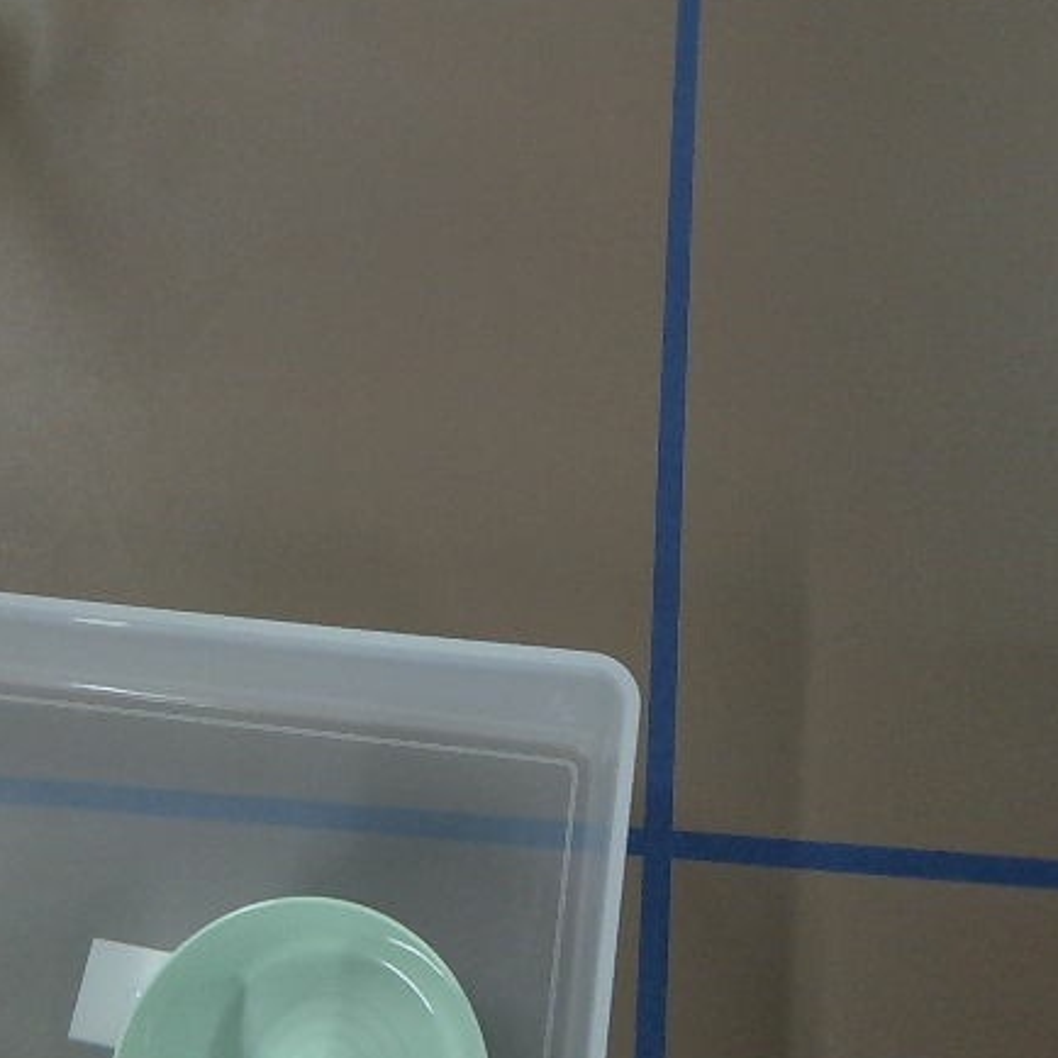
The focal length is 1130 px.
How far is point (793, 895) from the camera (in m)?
0.388
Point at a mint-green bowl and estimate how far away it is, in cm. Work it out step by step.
Location: (303, 1029)
Edge pixels: (130, 1025), (476, 1025)
Span in the image = 476 - 130 = 346 px
Physical span ≈ 10.8 cm
Depth = focal length · physical span / span in the image = 1130 · 10.8 / 346 = 35.3 cm
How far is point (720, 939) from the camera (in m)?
0.386
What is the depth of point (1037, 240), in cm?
46.1
